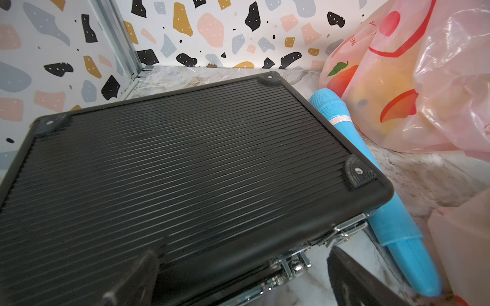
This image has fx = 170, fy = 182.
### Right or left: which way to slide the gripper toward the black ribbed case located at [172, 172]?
left

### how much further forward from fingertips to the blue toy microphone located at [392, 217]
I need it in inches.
2.0 inches

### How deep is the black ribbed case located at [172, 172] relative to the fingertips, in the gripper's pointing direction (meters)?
0.059 meters

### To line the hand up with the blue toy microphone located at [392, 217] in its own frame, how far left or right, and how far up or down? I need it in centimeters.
13.2 centimeters to the right, 2.3 centimeters down

